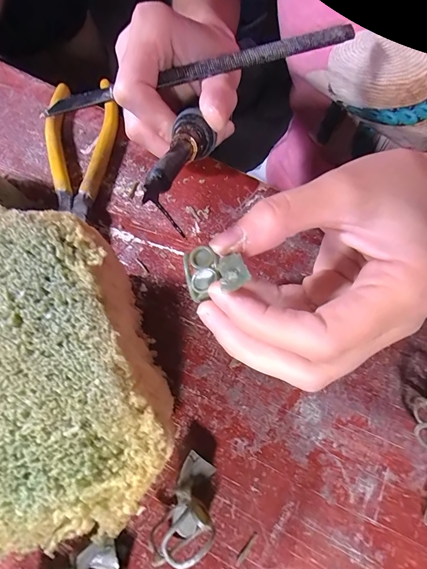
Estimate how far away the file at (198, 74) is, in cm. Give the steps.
Opposite edges: (49, 108), (354, 31)
Actual size ≈ 16.5 cm
Apparent size = √((354 − 49)² + (108 − 31)²) = 315 px
Focal length ≈ 320 px
Distance from the camera = focal length × actual size / apparent size = 320 × 16.5 / 315 = 16.8 cm
